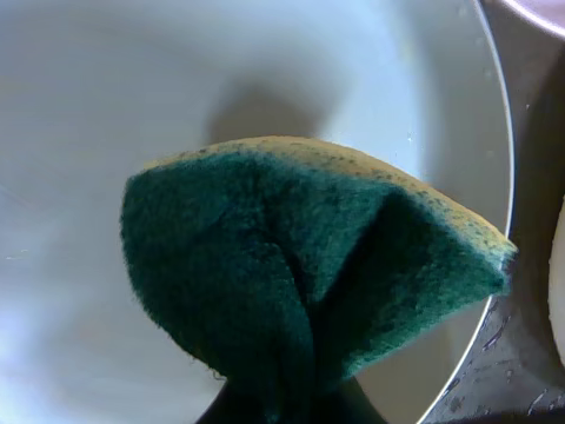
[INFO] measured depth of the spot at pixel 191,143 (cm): 10.3
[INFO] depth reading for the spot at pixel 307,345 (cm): 7.5
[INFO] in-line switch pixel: Not in this picture
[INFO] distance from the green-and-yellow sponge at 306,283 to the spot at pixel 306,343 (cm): 1.2
